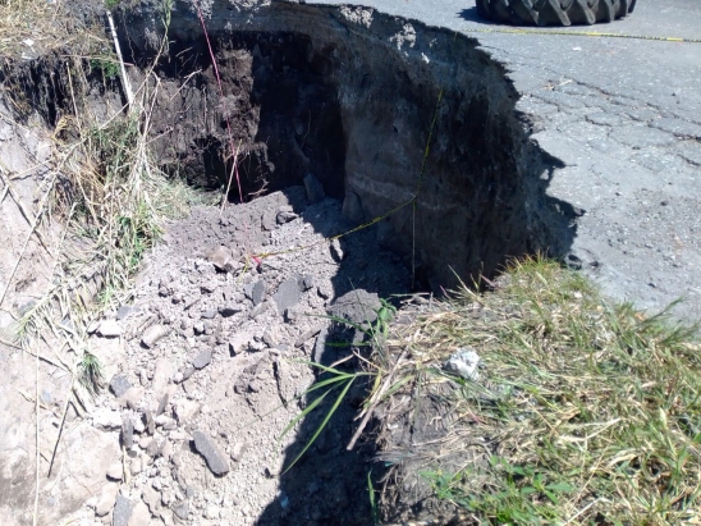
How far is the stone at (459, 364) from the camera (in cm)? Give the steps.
Edge pixels: (443, 364), (479, 364)
Physical size: about 11.2 cm
Size in pixels = 479 - 443 = 36 px
Focal length: about 640 px
Depth = focal length * physical size / size in pixels = 640 * 11.2 / 36 = 199.1 cm
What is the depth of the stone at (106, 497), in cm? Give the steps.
Edge pixels: (114, 482), (100, 516)
Physical size: about 24.5 cm
Size in pixels = sqrt((114 - 100)^2 + (516 - 482)^2) = 37 px
Depth = focal length * physical size / size in pixels = 640 * 24.5 / 37 = 423.8 cm
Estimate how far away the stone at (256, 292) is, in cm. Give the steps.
Edge pixels: (260, 279), (256, 306)
Physical size: about 21.6 cm
Size in pixels = sqrt((260 - 256)^2 + (306 - 279)^2) = 27 px
Depth = focal length * physical size / size in pixels = 640 * 21.6 / 27 = 512.0 cm
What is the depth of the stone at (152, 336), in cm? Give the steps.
Edge pixels: (141, 346), (164, 325)
Physical size: about 24.5 cm
Size in pixels = sqrt((164 - 141)^2 + (346 - 325)^2) = 31 px
Depth = focal length * physical size / size in pixels = 640 * 24.5 / 31 = 505.8 cm
